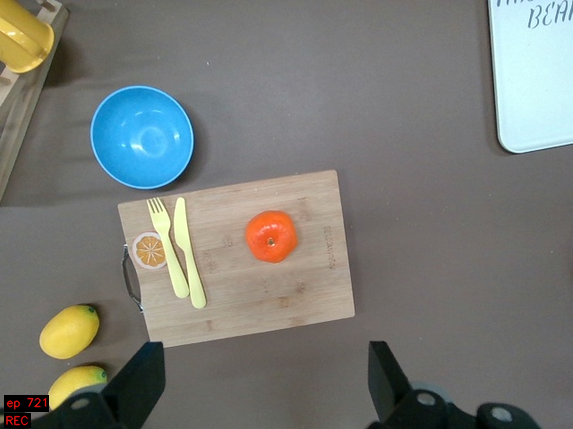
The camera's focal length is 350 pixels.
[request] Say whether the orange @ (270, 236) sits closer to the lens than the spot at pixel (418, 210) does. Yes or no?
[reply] Yes
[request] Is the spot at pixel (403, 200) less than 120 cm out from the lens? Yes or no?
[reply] Yes
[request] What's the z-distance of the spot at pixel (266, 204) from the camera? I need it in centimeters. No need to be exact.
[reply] 52 cm
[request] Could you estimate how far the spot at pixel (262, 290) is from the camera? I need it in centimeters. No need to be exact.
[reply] 54 cm
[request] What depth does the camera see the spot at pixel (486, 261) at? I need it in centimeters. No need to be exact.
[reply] 57 cm
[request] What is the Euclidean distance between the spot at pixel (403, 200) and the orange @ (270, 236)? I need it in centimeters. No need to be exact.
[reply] 22 cm
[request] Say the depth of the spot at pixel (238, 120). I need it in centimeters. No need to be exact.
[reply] 51 cm
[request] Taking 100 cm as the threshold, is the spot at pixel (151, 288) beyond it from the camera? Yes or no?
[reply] No
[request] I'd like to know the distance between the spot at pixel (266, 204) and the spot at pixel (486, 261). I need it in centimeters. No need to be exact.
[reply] 37 cm
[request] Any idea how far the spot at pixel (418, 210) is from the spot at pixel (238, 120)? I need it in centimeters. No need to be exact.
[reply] 31 cm
